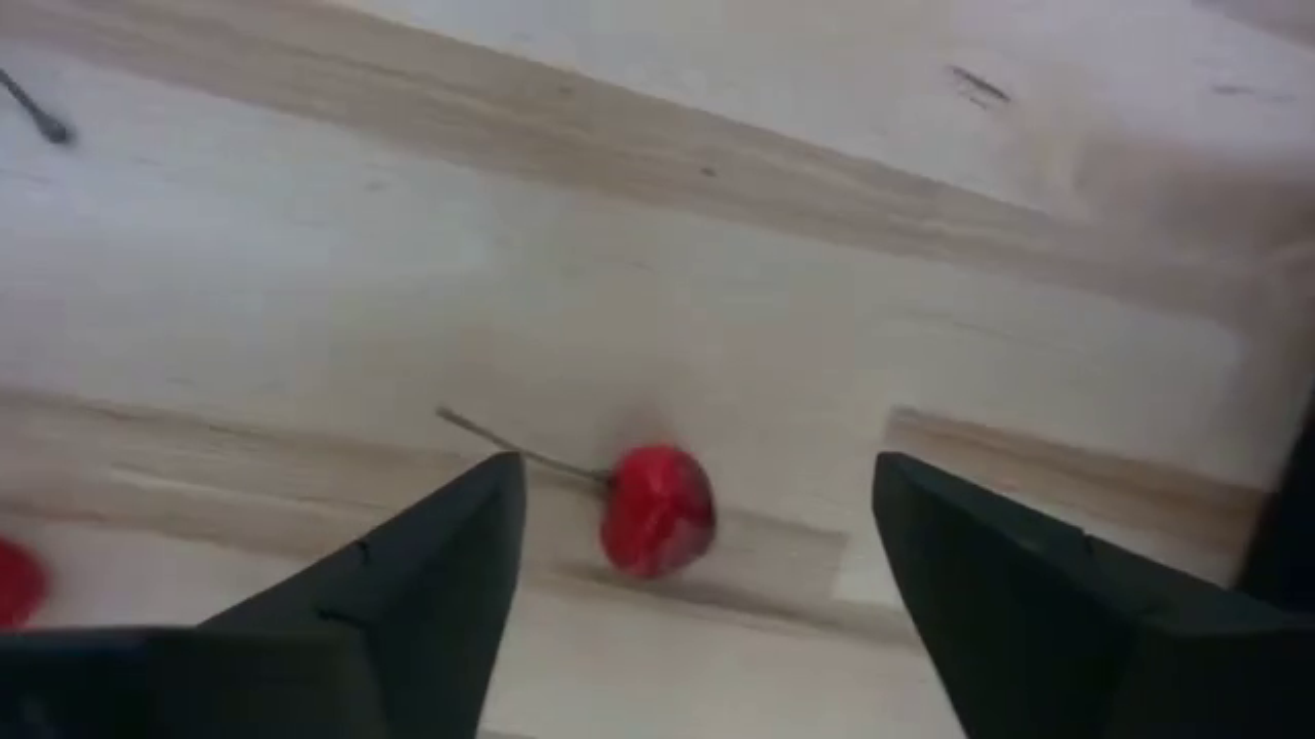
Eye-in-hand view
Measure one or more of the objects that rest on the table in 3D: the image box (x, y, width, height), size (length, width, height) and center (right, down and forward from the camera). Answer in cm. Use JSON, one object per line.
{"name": "red cherry", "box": [600, 445, 115, 134], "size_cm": [2.2, 1.9, 1.7], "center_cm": [0.0, 2.5, 12.5]}

